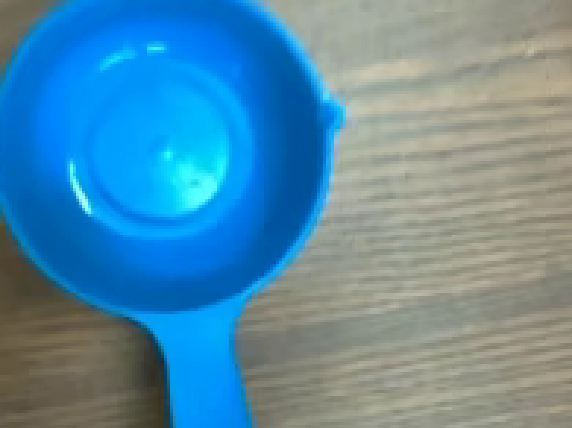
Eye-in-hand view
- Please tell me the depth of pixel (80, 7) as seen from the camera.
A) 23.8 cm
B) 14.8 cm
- A
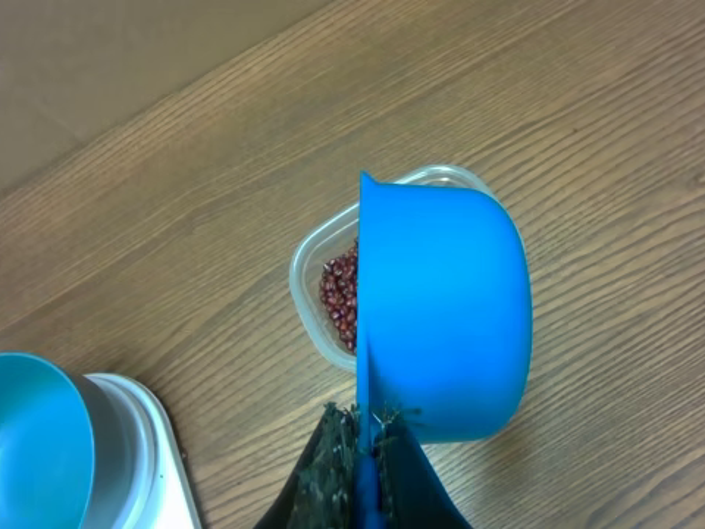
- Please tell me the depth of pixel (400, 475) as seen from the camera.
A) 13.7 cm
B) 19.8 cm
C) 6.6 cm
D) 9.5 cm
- C
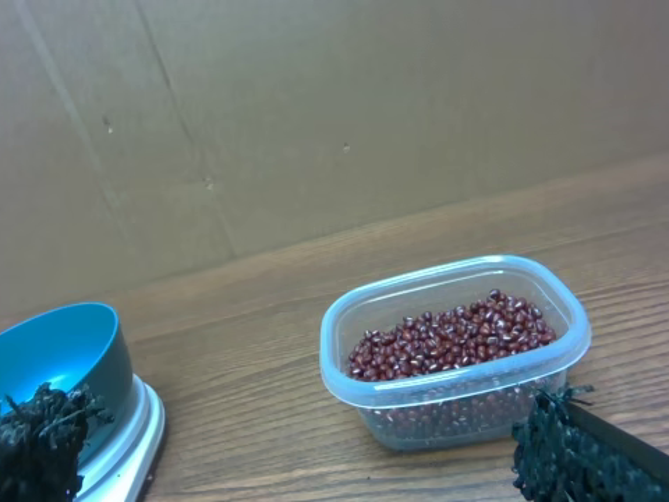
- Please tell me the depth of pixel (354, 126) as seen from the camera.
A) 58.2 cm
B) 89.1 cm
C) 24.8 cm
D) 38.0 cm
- A
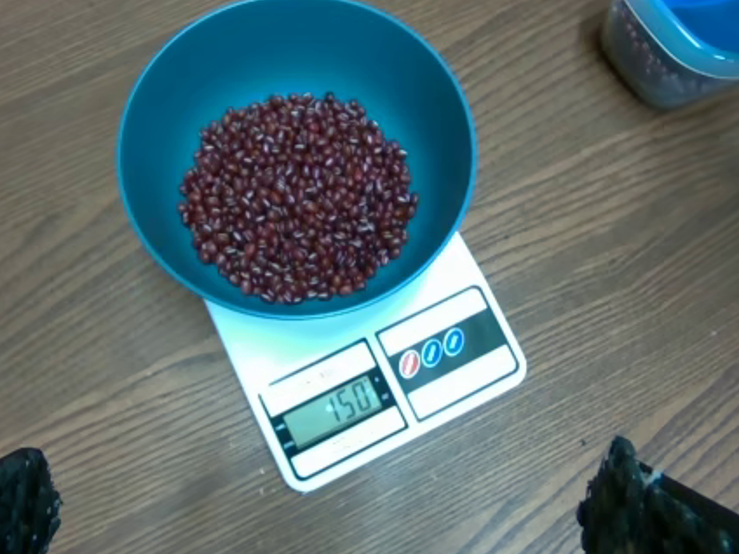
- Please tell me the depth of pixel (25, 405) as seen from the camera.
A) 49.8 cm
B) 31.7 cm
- B
